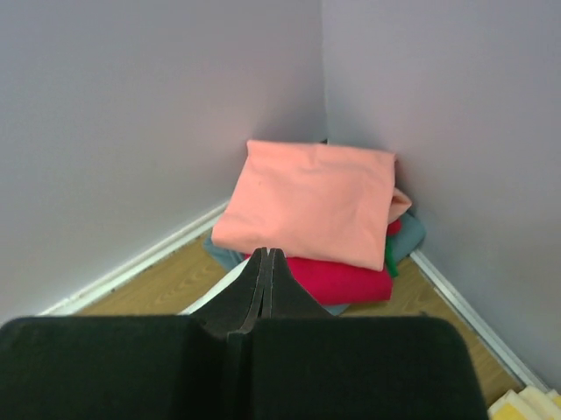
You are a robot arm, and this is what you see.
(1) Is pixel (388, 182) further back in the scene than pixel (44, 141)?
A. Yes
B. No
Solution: A.
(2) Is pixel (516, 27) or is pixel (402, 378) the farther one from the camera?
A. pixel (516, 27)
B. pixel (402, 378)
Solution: A.
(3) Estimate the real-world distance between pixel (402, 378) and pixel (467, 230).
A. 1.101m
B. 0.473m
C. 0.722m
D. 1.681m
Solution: B.
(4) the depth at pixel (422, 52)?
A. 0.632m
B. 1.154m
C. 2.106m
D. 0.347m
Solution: D.
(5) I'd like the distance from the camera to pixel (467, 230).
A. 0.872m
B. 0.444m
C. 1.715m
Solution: B.
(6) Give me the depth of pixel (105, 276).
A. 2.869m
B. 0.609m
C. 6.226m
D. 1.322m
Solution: B.
